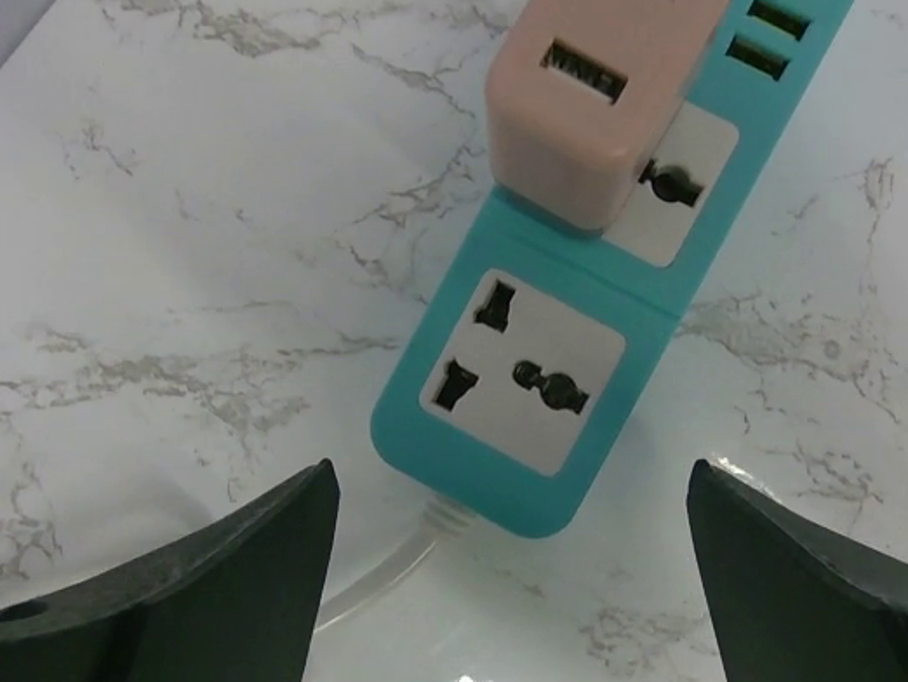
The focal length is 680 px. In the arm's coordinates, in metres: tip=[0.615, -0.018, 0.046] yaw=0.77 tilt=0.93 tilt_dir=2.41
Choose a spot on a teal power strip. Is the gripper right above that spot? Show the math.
Teal power strip: pixel (628, 296)
Where the gripper would land: (510, 484)
Offset right in the picture ≈ 0.026 m
Offset up in the picture ≈ 0.039 m
Picture right, in the arm's axes = (cos(yaw), sin(yaw)) = (cos(0.77), sin(0.77)) = (0.718, 0.696)
Picture up, in the arm's axes = (-sin(yaw), cos(yaw)) = (-0.696, 0.718)
Move = offset right × picture right + offset up × picture up = 0.026 × (0.718, 0.696) + 0.039 × (-0.696, 0.718) = (-0.008, 0.046) m
Goal = tip + move = (0.615, -0.018) + (-0.008, 0.046) = (0.607, 0.028) m
Length of the move = √((-0.008)² + 0.046²) = 0.047 m
Lined up (within 0.02 m)? 0.047 ≥ 0.02, so no
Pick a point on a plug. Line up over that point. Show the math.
Plug: pixel (597, 65)
Where the gripper would land: (510, 484)
Offset right in the picture ≈ 0.018 m
Offset up in the picture ≈ 0.065 m
Picture right, in the arm's axes = (cos(yaw), sin(yaw)) = (cos(0.77), sin(0.77)) = (0.718, 0.696)
Picture up, in the arm's axes = (-sin(yaw), cos(yaw)) = (-0.696, 0.718)
Move = offset right × picture right + offset up × picture up = 0.018 × (0.718, 0.696) + 0.065 × (-0.696, 0.718) = (-0.032, 0.059) m
Goal = tip + move = (0.615, -0.018) + (-0.032, 0.059) = (0.583, 0.041) m
Length of the move = √((-0.032)² + 0.059²) = 0.067 m
Lined up already (within 0.02 m)? 0.067 ≥ 0.02, so no
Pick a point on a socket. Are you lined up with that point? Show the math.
Socket: pixel (524, 369)
Where the gripper would land: (510, 484)
Offset right in the picture ≈ 0.004 m
Offset up in the picture ≈ 0.024 m
Picture right, in the arm's axes = (cos(yaw), sin(yaw)) = (cos(0.77), sin(0.77)) = (0.718, 0.696)
Picture up, in the arm's axes = (-sin(yaw), cos(yaw)) = (-0.696, 0.718)
Move = offset right × picture right + offset up × picture up = 0.004 × (0.718, 0.696) + 0.024 × (-0.696, 0.718) = (-0.014, 0.020) m
Goal = tip + move = (0.615, -0.018) + (-0.014, 0.020) = (0.601, 0.002) m
Length of the move = √((-0.014)² + 0.020²) = 0.024 m
Lined up (within 0.02 m)? 0.024 ≥ 0.02, so no
